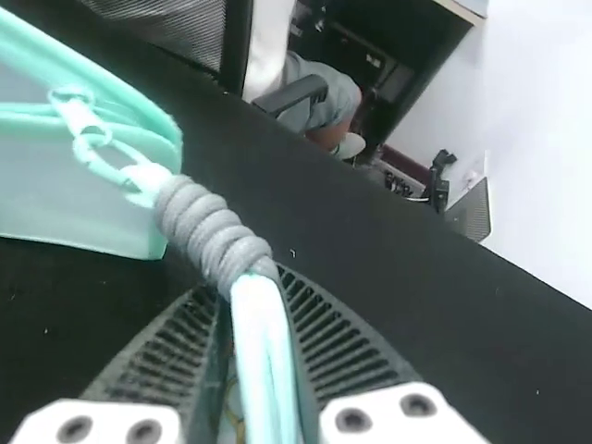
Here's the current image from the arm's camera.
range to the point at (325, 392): 0.3 ft
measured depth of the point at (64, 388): 0.8 ft
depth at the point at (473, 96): 6.5 ft
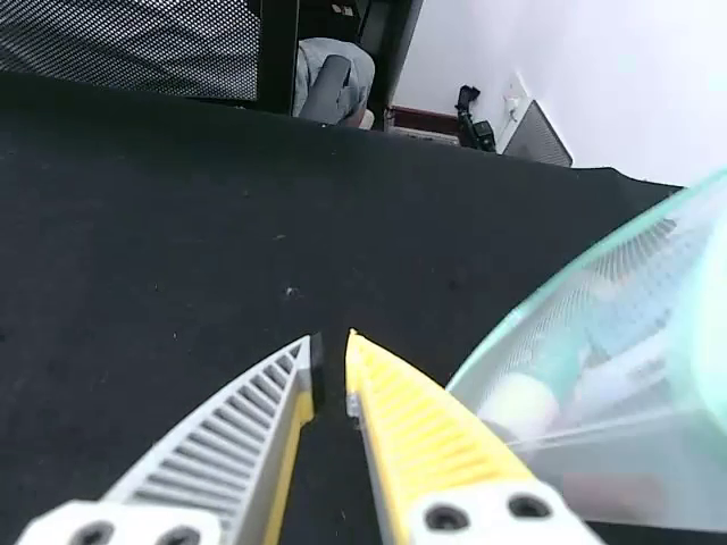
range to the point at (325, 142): 1.5 ft
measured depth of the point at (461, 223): 1.3 ft
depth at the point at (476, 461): 0.3 ft
